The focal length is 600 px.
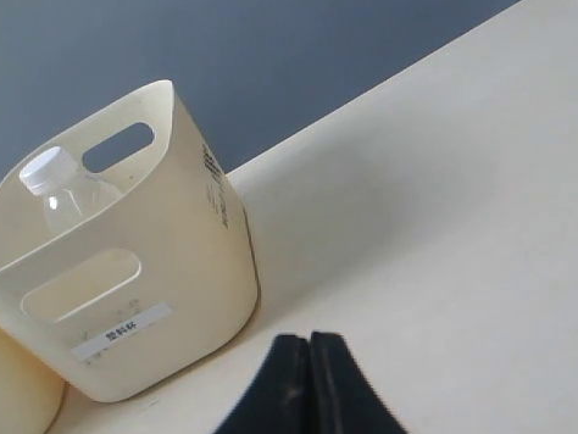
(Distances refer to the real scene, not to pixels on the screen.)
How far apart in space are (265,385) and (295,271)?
14.99 inches

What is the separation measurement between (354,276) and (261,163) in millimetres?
259

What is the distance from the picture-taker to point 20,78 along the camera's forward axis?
89.4cm

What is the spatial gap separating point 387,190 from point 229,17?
1.674ft

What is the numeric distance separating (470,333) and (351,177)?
230 mm

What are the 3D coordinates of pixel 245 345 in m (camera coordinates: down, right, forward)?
(0.093, -0.031, 0.434)

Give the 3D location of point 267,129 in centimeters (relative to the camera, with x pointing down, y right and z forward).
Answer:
(-14.2, -3.5, 97.9)

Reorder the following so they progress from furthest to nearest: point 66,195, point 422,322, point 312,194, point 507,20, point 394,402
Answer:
point 507,20 > point 312,194 > point 66,195 > point 422,322 > point 394,402

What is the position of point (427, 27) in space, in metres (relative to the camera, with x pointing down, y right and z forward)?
(-0.297, 0.217, 0.936)

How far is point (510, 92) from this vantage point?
51.8 centimetres

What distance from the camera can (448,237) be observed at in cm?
41.3

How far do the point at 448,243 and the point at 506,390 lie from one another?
0.13 meters

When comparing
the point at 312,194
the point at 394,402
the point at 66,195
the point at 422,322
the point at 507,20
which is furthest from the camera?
the point at 507,20

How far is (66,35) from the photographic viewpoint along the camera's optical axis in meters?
0.88

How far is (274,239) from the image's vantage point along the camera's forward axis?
1.725 feet

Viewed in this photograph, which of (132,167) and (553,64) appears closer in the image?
(553,64)

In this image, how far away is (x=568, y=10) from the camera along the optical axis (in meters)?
0.58

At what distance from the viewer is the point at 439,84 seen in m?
0.59

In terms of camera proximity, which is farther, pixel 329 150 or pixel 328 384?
pixel 329 150

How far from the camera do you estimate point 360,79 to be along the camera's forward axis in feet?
3.15

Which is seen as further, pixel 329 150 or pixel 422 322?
pixel 329 150

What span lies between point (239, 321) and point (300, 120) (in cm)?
59.0

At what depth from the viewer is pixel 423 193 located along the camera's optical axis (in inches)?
18.40
